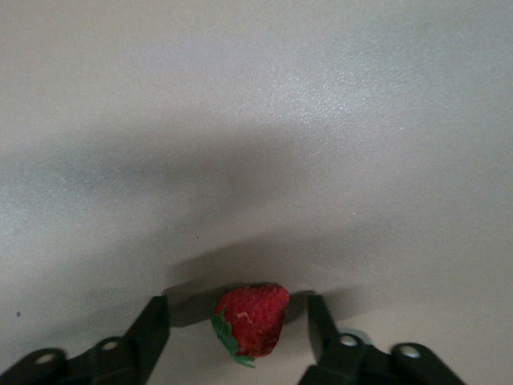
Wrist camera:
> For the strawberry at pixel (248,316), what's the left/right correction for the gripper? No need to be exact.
6mm right
